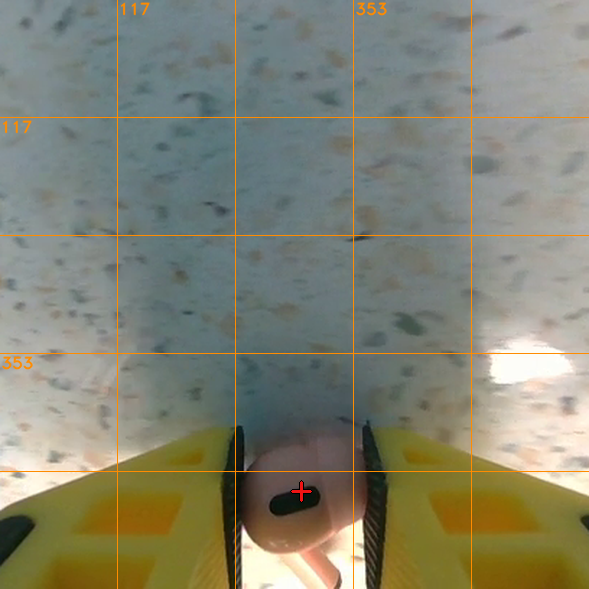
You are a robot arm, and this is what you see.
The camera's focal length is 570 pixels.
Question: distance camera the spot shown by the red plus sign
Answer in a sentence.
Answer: It's 3.3 inches away.

